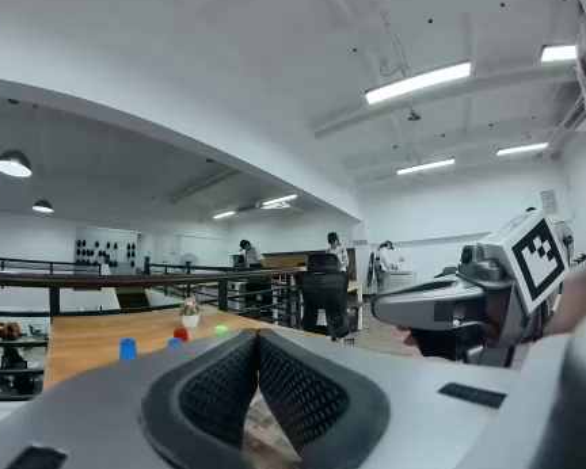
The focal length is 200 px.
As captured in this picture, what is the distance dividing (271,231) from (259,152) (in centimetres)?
395.0

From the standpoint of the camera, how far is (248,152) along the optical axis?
2111 mm

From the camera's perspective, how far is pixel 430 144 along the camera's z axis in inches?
163.04

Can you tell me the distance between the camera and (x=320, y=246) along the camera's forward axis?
584.6 centimetres

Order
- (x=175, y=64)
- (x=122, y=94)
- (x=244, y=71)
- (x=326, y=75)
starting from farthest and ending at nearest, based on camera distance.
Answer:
(x=326, y=75) → (x=244, y=71) → (x=175, y=64) → (x=122, y=94)

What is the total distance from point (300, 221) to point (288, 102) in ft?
11.78

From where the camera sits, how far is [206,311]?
1.27m

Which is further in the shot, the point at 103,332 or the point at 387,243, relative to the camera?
the point at 387,243

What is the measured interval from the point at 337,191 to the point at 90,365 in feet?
14.42

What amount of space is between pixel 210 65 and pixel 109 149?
2867 mm

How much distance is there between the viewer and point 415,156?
14.857 ft

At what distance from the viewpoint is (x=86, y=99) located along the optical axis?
0.78 m

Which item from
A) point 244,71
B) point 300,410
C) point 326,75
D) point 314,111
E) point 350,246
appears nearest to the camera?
point 300,410

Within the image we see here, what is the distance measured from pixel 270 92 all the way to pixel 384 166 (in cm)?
340.6

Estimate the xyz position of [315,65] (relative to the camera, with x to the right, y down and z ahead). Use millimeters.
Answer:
(395, -2342, 2402)

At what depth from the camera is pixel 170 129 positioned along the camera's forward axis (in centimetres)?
133.5

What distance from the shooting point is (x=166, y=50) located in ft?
4.24

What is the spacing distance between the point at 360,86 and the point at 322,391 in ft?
12.22

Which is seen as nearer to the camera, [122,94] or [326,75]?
[122,94]

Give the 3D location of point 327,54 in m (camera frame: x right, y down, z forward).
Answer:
(0.551, -2.378, 2.231)

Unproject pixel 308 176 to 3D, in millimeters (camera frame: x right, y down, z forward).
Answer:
(264, -928, 3263)

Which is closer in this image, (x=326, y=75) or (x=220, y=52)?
(x=220, y=52)

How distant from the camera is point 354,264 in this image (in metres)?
5.54
